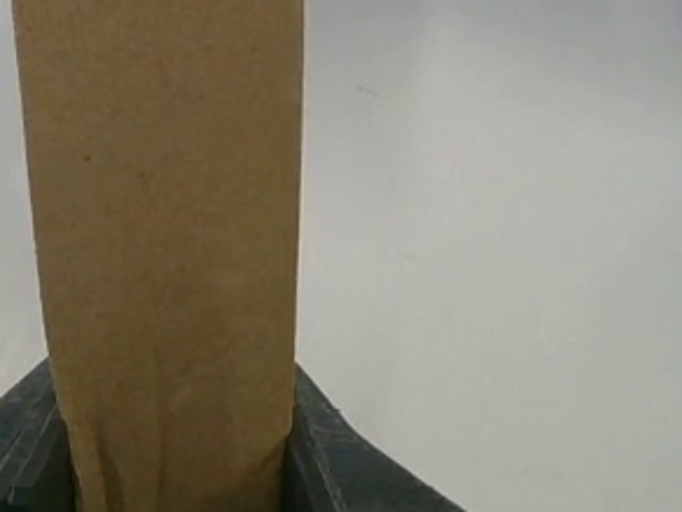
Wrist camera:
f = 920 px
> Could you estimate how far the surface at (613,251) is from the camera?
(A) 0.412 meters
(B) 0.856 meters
A
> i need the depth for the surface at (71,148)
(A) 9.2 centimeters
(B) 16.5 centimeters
A
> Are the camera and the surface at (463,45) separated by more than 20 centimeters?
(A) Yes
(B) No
A
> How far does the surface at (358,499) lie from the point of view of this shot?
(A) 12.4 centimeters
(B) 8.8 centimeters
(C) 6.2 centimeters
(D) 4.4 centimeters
B
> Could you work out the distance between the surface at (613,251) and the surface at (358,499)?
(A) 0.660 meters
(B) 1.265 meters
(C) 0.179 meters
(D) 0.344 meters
D
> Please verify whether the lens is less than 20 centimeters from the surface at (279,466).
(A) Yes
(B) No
A
